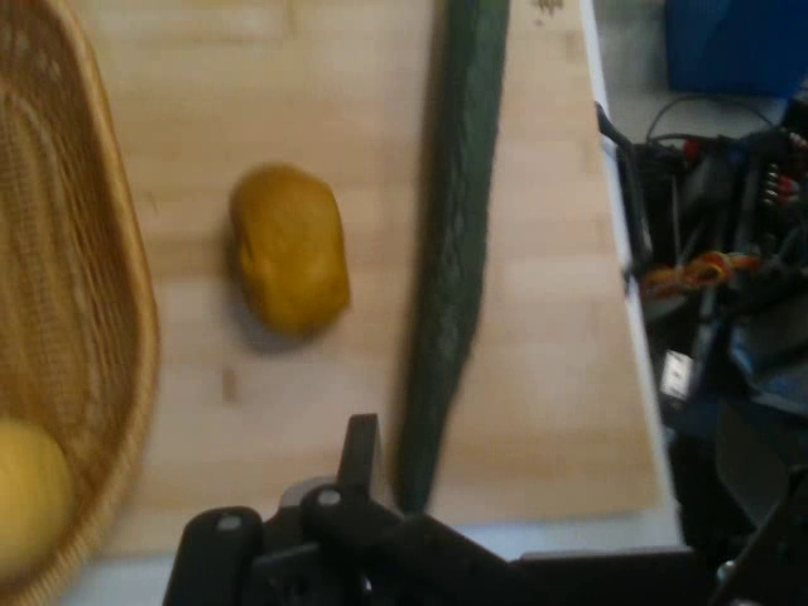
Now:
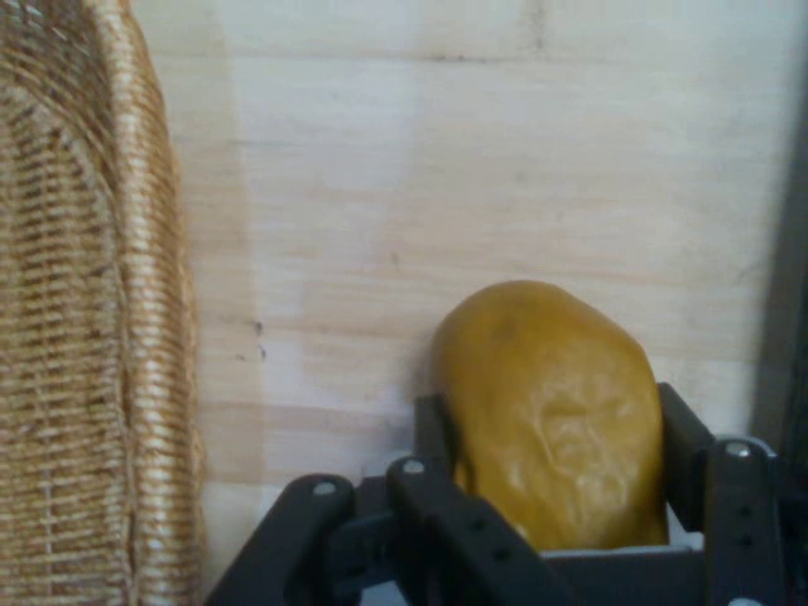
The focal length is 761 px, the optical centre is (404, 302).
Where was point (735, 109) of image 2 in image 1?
[397, 59]
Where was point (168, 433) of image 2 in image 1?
[127, 207]
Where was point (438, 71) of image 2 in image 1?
[238, 45]
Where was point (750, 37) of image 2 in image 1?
[402, 22]
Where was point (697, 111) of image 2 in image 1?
[379, 61]
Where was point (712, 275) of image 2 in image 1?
[393, 143]
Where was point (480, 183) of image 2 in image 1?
[269, 104]
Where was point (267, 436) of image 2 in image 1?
[164, 247]
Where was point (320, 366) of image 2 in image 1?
[190, 208]
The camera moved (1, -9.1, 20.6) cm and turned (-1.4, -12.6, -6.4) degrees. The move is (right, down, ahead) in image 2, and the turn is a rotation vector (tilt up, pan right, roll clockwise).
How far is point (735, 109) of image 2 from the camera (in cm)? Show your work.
Match in image 1: (397, 59)
Lens distortion: small
Without the rotation = (397, 59) rotated by (1.4, 12.6, 6.4) degrees = (597, 42)
Shift in x = 597 − 735 = -138 px
Pixels from centre = 597 − 404 = 193 px
Depth = (focal length × move right − pixels from centre × move ahead) ÷ shift = (761 × 1 − 193 × 20.6) ÷ (-138) = (761 − 3975.8) ÷ (-138) = -3214.8 ÷ (-138) = 23.3 cm
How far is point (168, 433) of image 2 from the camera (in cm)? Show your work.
Match in image 1: (127, 207)
Lens distortion: small
Without the rotation = (127, 207) rotated by (1.4, 12.6, 6.4) degrees = (317, 174)
Shift in y = 174 − 433 = -259 px
Pixels from centre = 174 − 302 = -128 px
Depth = (focal length × move down − pixels from centre × move ahead) ÷ shift = (761 × (-9.1) − (-128) × 20.6) ÷ (-259) = (-6925.1 − (-2636.8)) ÷ (-259) = -4288.3 ÷ (-259) = 16.6 cm
